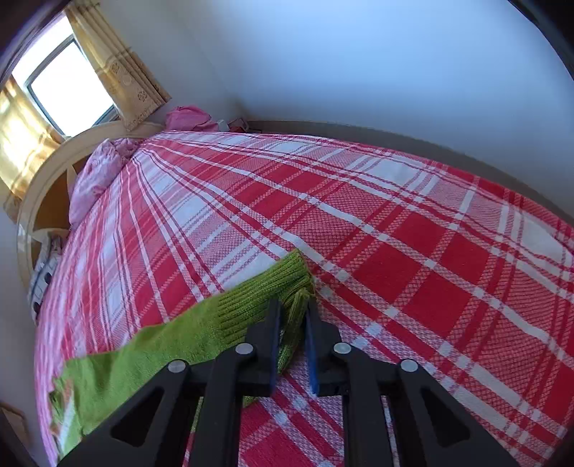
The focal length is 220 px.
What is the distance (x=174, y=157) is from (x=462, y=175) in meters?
0.566

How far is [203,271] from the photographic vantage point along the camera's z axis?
0.607ft

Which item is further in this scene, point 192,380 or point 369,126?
point 369,126

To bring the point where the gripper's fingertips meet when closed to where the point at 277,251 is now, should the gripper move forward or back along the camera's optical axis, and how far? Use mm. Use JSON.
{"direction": "forward", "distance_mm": 39}

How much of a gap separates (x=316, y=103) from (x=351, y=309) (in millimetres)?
1253

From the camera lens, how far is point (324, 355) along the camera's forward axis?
0.075 metres

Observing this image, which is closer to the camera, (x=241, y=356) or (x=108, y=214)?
(x=241, y=356)

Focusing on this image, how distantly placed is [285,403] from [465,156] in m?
1.040

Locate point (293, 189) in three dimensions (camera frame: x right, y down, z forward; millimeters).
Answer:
(4, -57, 214)

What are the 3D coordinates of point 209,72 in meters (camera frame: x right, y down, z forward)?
(-0.640, -1.405, 1.275)

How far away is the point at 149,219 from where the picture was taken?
301 mm

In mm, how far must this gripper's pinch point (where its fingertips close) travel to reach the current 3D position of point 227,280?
64

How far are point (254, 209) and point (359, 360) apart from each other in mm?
173

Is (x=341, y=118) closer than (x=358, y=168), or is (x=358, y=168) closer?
(x=358, y=168)

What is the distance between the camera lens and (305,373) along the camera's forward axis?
0.106m

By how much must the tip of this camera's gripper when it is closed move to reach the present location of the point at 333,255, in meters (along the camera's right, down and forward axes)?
(0.029, -0.031, 0.019)

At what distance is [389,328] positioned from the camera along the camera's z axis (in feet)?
0.344

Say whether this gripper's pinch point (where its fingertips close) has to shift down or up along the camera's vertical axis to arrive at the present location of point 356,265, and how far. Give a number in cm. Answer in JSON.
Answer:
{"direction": "up", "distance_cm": 2.5}

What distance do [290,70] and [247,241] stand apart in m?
1.208

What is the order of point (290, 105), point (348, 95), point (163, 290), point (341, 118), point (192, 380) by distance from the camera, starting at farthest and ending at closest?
1. point (290, 105)
2. point (341, 118)
3. point (348, 95)
4. point (163, 290)
5. point (192, 380)

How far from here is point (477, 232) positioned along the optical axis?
0.391ft

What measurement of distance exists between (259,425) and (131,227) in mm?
371

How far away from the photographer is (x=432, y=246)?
0.417 ft

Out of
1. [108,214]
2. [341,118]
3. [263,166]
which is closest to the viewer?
[263,166]

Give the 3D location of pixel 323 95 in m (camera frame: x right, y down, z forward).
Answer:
(0.182, -0.799, 0.952)

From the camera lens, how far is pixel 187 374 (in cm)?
6.1

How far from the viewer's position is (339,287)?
5.18 inches
